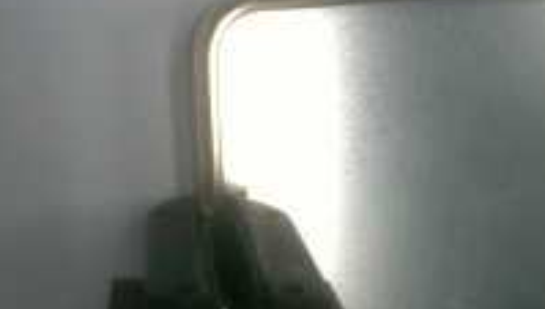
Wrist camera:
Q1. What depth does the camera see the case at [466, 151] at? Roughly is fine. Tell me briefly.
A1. 0.13 m or so.

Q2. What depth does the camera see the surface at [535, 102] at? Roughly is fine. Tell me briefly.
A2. 0.13 m or so.

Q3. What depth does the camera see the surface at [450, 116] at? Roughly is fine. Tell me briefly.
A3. 0.12 m or so.

